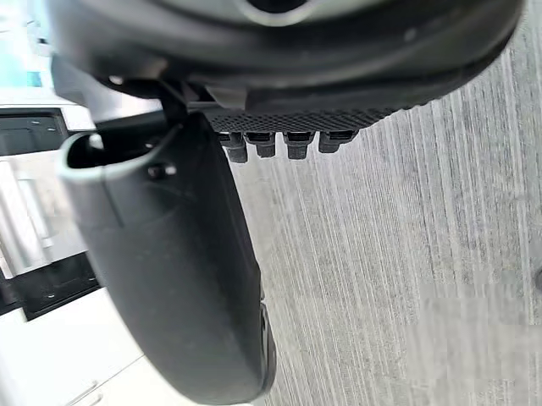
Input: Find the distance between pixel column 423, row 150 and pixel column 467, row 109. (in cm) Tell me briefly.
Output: Around 10.1 cm, point to point.
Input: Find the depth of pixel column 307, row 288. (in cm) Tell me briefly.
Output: I'd estimate 83.6 cm.
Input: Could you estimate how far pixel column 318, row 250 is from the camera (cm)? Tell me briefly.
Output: It's roughly 77.7 cm from the lens.
